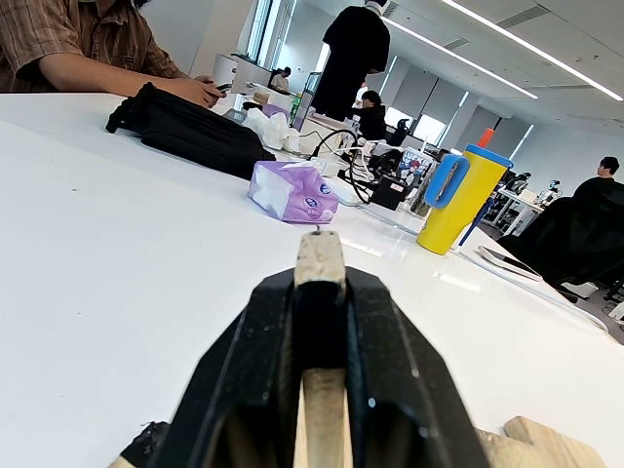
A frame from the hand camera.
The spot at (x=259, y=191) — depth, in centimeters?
Approximately 46.6 cm.
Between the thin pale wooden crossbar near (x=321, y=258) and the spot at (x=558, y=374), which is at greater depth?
The spot at (x=558, y=374).
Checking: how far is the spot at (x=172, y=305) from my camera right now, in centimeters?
Approximately 22.3 cm.
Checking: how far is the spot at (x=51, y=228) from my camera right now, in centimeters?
Approximately 24.3 cm.
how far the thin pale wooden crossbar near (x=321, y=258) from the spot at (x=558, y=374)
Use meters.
Approximately 0.439 m.
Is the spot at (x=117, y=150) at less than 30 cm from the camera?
No.
